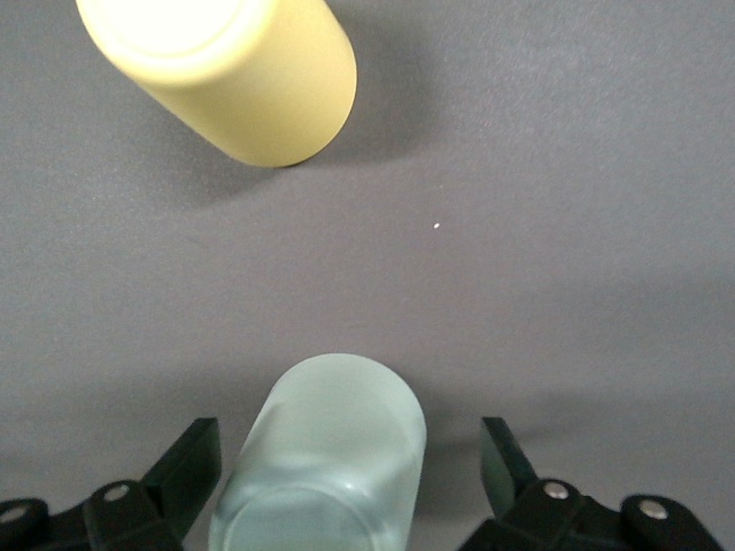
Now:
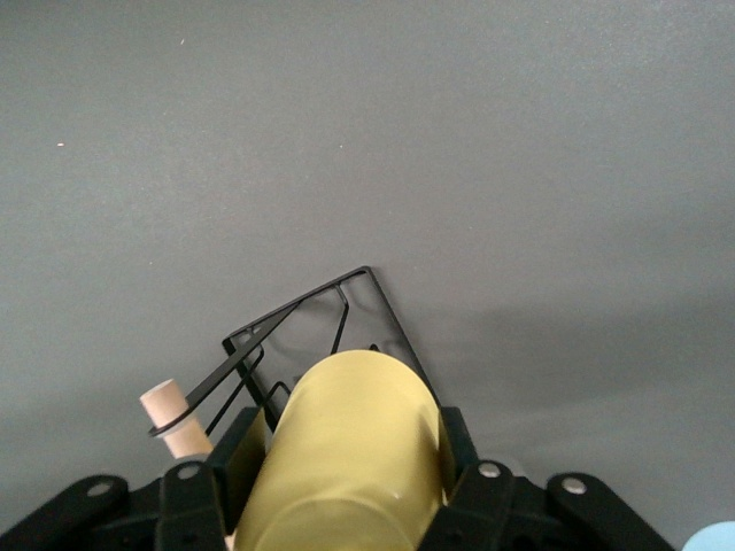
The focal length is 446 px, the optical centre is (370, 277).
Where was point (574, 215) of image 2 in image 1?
[210, 336]
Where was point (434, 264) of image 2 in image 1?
[10, 385]
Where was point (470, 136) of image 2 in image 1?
[65, 202]
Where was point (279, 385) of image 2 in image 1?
out of view
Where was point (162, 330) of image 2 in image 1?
out of view
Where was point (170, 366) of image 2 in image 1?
out of view
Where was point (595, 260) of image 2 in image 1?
[239, 406]
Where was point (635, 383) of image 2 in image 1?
out of view
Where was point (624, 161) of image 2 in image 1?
[279, 266]
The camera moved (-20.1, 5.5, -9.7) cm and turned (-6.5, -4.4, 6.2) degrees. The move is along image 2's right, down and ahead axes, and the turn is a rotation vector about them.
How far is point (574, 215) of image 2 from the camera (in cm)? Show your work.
Same point in image 1: (210, 336)
Lens distortion: small
Corrected for the turn = (210, 336) rotated by (6.5, 4.4, -6.2) degrees = (253, 299)
Parallax in x = 253 - 574 = -321 px
Pixels from centre = 253 - 370 = -117 px
Depth = (focal length · move right - pixels from centre · move ahead) / parallax = (446 · (-20.1) - (-117) · (-9.7)) / (-321) = (-8964.6 - 1134.9) / (-321) = -10099.5 / (-321) = 31.5 cm
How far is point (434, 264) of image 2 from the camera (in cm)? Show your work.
Same point in image 1: (10, 385)
Lens distortion: small
Corrected for the turn = (10, 385) rotated by (6.5, 4.4, -6.2) degrees = (81, 362)
Parallax in x = 81 - 434 = -353 px
Pixels from centre = 81 - 370 = -289 px
Depth = (focal length · move right - pixels from centre · move ahead) / parallax = (446 · (-20.1) - (-289) · (-9.7)) / (-353) = (-8964.6 - 2803.3) / (-353) = -11767.9 / (-353) = 33.3 cm
